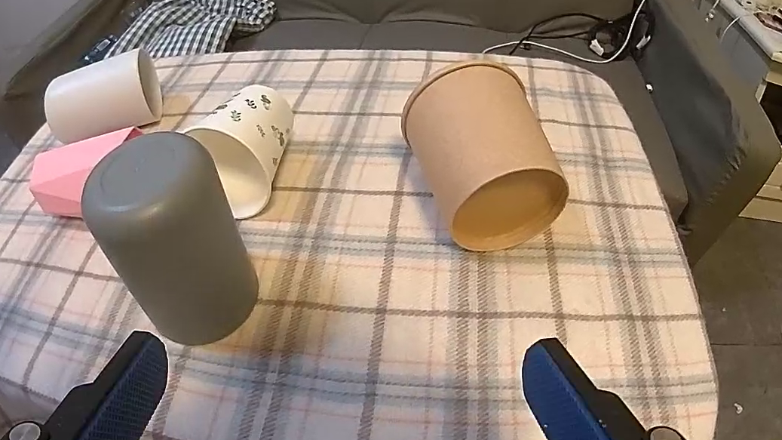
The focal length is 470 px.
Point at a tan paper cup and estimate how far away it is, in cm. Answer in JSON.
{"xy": [474, 135], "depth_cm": 24.1}
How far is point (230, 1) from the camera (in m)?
0.973
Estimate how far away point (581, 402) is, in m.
0.078
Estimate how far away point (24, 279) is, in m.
0.284
